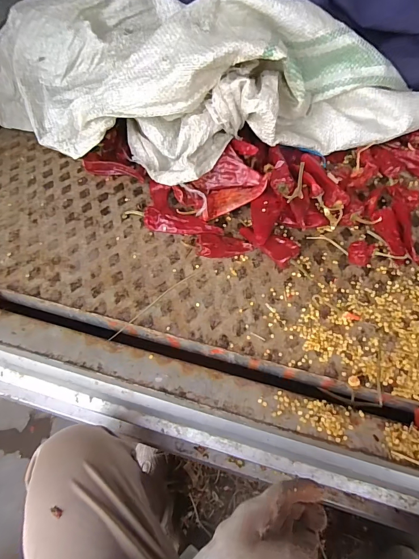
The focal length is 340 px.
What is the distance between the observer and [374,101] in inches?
16.62

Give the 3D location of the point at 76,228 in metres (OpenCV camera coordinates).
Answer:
(-0.161, -0.062, 0.409)

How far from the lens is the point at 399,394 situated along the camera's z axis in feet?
1.001

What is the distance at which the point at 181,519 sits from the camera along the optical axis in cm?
70.1

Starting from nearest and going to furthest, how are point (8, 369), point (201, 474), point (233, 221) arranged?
1. point (233, 221)
2. point (8, 369)
3. point (201, 474)

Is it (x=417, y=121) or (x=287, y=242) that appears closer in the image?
(x=287, y=242)

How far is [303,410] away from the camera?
30.8 centimetres

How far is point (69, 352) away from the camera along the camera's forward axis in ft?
1.110

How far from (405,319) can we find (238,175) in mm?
241

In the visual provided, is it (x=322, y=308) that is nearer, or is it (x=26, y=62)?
(x=322, y=308)

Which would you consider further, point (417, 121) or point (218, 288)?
point (417, 121)

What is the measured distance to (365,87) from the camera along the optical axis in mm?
418

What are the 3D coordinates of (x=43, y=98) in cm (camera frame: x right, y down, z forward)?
(-20.5, -22.4, 41.9)

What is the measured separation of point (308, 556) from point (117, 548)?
0.645ft

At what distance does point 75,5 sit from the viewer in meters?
0.405

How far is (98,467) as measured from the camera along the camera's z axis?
386 mm

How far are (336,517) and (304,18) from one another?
88.1cm

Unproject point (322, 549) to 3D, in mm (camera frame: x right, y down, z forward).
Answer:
(235, 560, 697)

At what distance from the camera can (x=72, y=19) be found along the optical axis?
0.401 m

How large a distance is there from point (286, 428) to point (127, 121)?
1.317 ft

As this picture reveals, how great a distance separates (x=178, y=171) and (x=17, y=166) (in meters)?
0.250

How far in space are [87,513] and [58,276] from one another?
10.16 inches

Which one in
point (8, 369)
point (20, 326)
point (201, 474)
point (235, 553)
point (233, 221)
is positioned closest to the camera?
point (235, 553)
